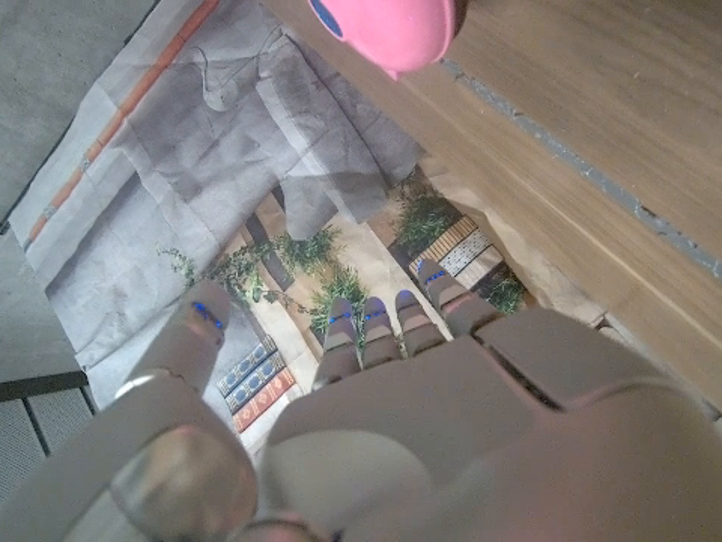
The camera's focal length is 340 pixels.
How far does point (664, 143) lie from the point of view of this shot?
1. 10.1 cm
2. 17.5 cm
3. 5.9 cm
2.
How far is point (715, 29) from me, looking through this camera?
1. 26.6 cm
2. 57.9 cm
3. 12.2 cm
3.
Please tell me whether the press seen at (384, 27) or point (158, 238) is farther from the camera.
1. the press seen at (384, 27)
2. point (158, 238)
2.
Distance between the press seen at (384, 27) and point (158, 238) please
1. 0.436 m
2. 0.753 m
2.
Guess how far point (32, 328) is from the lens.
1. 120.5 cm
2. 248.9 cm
1.
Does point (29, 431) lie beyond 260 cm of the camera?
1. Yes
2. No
2.
